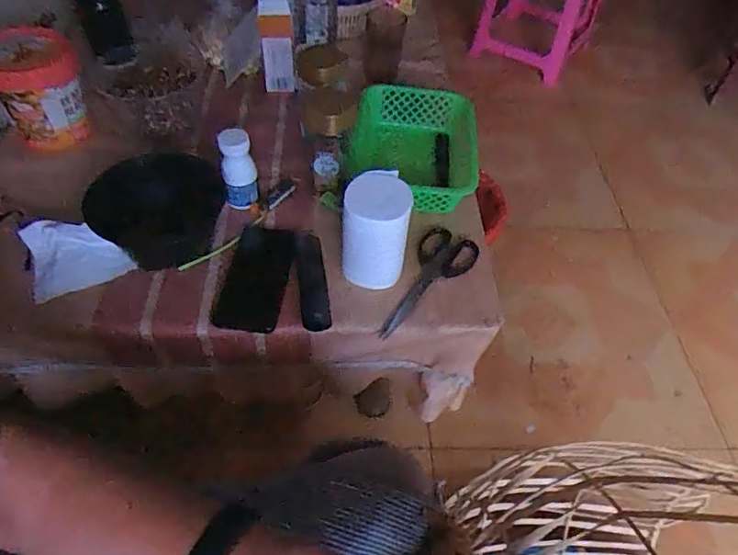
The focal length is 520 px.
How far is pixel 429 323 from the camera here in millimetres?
644

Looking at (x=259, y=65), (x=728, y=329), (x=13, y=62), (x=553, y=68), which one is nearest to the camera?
(x=13, y=62)

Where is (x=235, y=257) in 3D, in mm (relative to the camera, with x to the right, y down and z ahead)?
(-177, -26, 686)

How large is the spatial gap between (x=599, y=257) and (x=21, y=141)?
3.961ft

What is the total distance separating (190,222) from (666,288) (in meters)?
1.06

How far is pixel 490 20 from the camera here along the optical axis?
188.6cm

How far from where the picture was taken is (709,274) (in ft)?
4.05

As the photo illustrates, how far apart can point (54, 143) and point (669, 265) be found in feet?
4.23

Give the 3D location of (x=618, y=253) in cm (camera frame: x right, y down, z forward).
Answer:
(60.7, -5.9, 126.0)

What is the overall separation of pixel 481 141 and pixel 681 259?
672 millimetres

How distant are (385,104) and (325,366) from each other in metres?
0.45

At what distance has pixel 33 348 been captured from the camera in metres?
0.64

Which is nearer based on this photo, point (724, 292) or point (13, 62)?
point (13, 62)

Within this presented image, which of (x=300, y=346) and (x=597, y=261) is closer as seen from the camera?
(x=300, y=346)

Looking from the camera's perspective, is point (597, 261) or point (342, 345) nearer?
point (342, 345)

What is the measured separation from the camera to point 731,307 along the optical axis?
1182mm

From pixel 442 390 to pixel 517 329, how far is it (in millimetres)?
525

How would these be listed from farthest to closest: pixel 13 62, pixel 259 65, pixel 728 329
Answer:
1. pixel 728 329
2. pixel 259 65
3. pixel 13 62

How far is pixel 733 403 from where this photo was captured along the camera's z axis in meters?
1.07

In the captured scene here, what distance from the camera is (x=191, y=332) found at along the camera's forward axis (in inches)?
24.56

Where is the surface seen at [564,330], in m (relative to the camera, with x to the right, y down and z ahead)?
(0.446, 0.120, 1.177)

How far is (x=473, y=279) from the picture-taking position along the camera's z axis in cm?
70.4

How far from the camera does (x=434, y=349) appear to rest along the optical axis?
26.49 inches
